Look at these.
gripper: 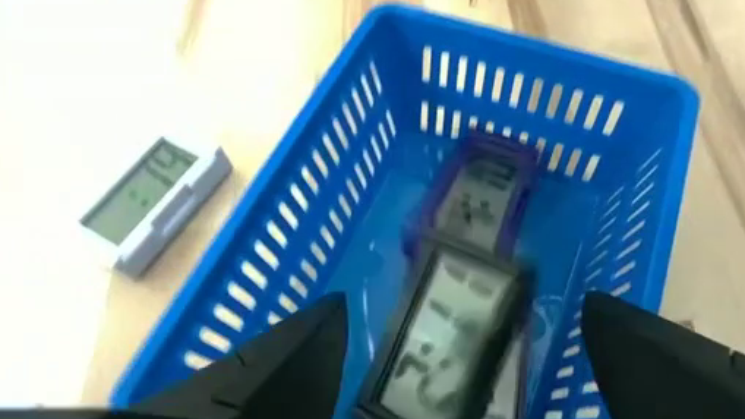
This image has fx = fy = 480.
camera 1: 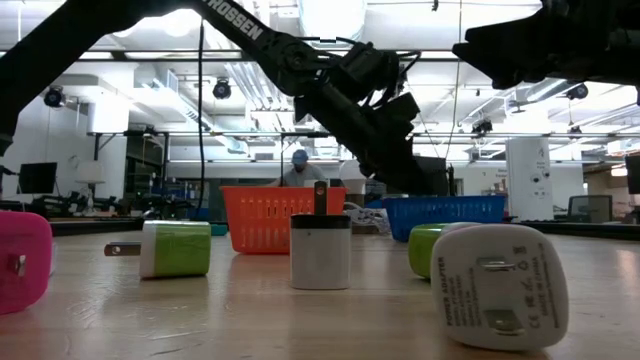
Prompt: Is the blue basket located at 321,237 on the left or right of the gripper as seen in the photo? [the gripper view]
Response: left

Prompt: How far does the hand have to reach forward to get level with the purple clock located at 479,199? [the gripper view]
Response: 0.075 meters

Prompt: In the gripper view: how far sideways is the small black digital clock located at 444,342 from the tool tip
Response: left 0.005 meters

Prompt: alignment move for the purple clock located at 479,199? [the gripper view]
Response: right 0.010 meters, up 0.003 meters

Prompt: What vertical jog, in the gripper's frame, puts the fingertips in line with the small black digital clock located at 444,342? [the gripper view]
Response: down 0.026 meters

